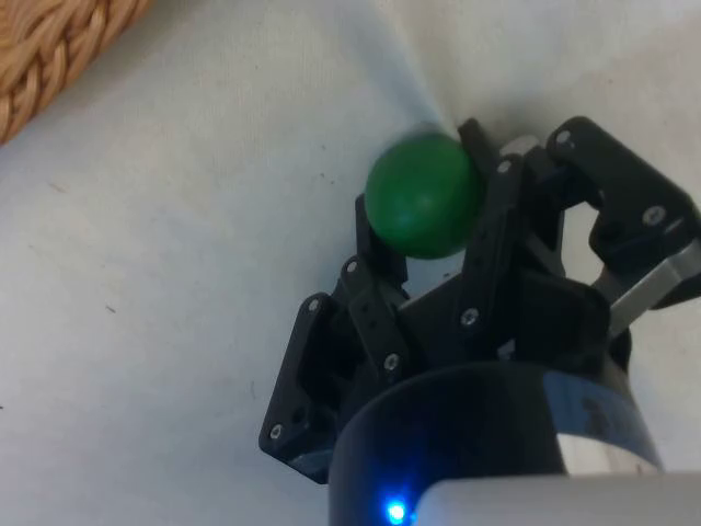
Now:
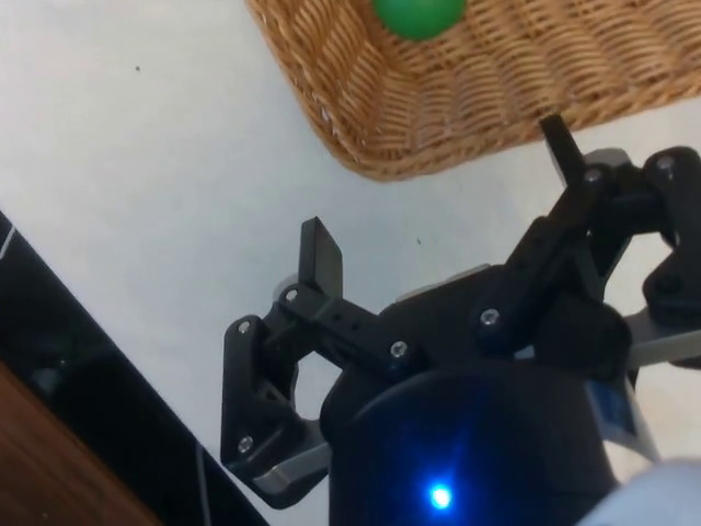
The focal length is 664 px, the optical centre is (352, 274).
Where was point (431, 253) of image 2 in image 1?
[139, 319]
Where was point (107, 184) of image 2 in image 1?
out of view
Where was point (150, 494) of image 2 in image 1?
out of view
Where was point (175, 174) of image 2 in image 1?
out of view
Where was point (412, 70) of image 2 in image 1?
out of view
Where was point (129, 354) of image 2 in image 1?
out of view
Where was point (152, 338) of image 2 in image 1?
out of view
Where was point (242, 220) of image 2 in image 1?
out of view
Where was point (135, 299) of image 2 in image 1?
out of view
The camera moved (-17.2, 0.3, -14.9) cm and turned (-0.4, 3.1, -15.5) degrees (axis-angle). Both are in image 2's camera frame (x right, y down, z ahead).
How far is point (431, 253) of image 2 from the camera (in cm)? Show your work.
Same point in image 1: (139, 319)
Lens distortion: small
Corrected for the turn = (139, 319) rotated by (0.4, -3.1, 15.5) degrees = (95, 251)
Disparity in x = 95 - 431 = -336 px
Pixels from centre = 95 - 352 = -257 px
Depth = (focal length * move right - pixels from centre * move ahead) / disparity = (664 * (-17.2) - (-257) * (-14.9)) / (-336) = (-11420.8 - 3829.3) / (-336) = -15250.1 / (-336) = 45.4 cm
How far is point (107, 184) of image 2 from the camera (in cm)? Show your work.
Same point in image 1: out of view, so can't triangulate
Depth by eye: about 46.2 cm
